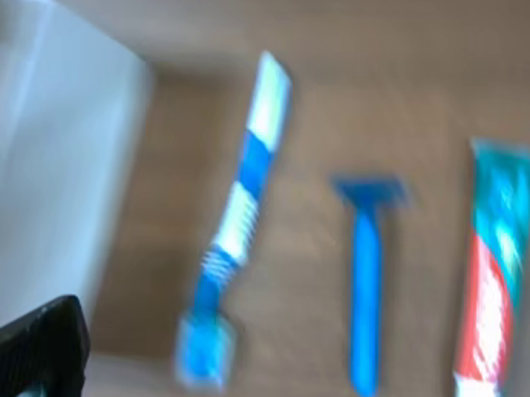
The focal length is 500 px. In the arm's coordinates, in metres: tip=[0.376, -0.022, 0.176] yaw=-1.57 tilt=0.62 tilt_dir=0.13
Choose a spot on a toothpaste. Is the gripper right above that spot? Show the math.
Toothpaste: at (503, 163)
Going straight down, the gripper lands at: (370, 266)
Offset right in the image: about 0.072 m
Offset up in the image: about 0.054 m
Image right, in the arm's axes = (cos(yaw), sin(yaw)) = (cos(-1.57), sin(-1.57)) = (0.001, -1.000)
Image up, in the arm's axes = (-sin(yaw), cos(yaw)) = (1.000, 0.001)
Move = offset right * image right + offset up * image up = 0.072 * (0.001, -1.000) + 0.054 * (1.000, 0.001) = (0.054, -0.072) m
New position = tip + move = (0.376, -0.022) + (0.054, -0.072) = (0.430, -0.094) m
Distance to move = sqrt(0.054^2 + (-0.072)^2) = 0.090 m
Lined up (within 0.02 m)? 0.090 >= 0.02, so no
